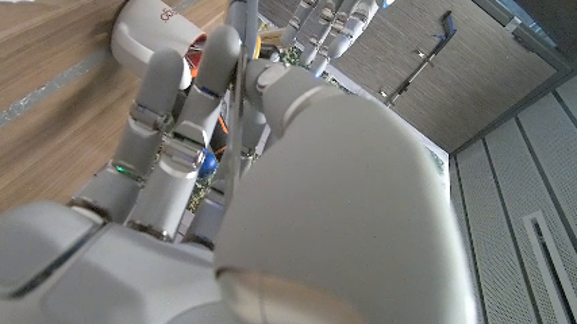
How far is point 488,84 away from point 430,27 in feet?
1.613

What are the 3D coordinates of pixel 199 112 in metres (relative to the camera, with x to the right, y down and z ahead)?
(-0.037, -0.019, 0.121)

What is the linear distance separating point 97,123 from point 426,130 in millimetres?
2210

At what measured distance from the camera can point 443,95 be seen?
210.9cm

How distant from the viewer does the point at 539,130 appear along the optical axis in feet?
6.189

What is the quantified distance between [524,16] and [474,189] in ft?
2.910

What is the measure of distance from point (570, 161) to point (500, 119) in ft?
1.819

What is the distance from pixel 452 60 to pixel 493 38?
20.3 centimetres

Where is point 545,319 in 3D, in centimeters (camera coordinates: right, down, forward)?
(97.0, 56.5, 131.7)

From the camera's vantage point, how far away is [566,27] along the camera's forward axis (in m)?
1.820

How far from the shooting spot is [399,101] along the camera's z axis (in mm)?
2176

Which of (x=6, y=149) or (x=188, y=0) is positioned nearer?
(x=6, y=149)

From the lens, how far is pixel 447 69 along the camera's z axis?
201.5 centimetres

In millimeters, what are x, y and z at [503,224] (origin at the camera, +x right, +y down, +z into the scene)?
(1063, 298, 1707)

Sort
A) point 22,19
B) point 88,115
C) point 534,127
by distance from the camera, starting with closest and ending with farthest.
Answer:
1. point 22,19
2. point 88,115
3. point 534,127

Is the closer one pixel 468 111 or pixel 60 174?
pixel 60 174

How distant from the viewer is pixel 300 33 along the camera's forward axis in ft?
1.365

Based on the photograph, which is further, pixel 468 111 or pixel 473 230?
pixel 468 111

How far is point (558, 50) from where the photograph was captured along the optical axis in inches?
74.25

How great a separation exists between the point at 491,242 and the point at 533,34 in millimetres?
1054

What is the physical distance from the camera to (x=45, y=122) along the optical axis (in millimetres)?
303

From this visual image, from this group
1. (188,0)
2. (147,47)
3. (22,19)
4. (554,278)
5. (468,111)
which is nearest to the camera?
(22,19)

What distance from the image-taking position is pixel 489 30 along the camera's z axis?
6.149 ft
